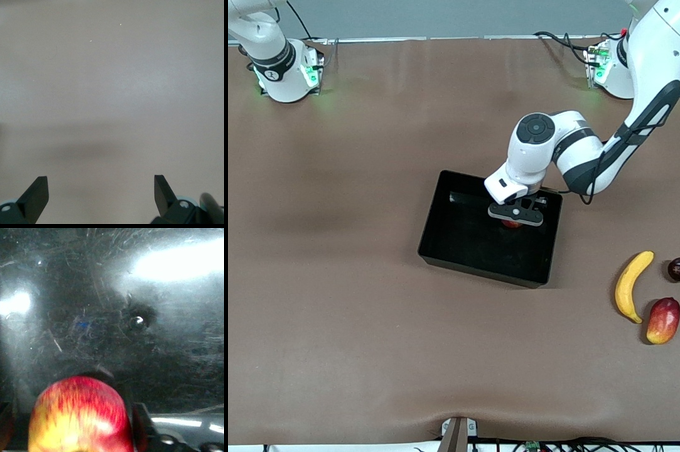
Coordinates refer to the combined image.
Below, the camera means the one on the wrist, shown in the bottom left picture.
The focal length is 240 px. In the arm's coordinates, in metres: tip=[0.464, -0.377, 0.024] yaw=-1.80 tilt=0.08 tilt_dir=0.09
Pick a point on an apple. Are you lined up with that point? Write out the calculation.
Apple: at (78, 425)
Spot straight below the gripper: (72, 419)
Offset right in the image: about 0.008 m
Offset up in the image: about 0.015 m, ignoring height (the point only appears below the landing spot because of the viewpoint)
Image right, in the arm's axes = (cos(yaw), sin(yaw)) = (cos(-1.80), sin(-1.80)) = (-0.227, -0.974)
Image up, in the arm's axes = (-sin(yaw), cos(yaw)) = (0.974, -0.227)
Move = offset right * image right + offset up * image up = 0.008 * (-0.227, -0.974) + 0.015 * (0.974, -0.227) = (0.013, -0.011) m
New position = tip + move = (0.464, -0.377) + (0.013, -0.011) = (0.477, -0.388) m
Distance to move = sqrt(0.013^2 + (-0.011)^2) = 0.017 m
Lined up (within 0.02 m)? 0.017 < 0.02, so yes
